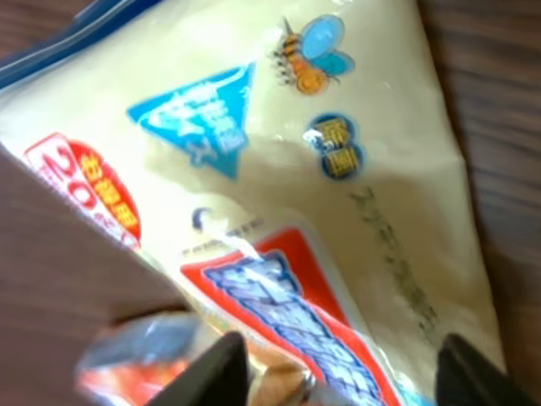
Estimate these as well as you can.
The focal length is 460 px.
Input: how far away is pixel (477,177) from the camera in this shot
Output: 13.0 cm.
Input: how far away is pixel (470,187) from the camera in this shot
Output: 13.3 cm.
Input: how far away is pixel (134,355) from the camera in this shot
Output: 21.9 cm.
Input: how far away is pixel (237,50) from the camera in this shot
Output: 10.4 cm.
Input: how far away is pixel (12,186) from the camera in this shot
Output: 21.0 cm.
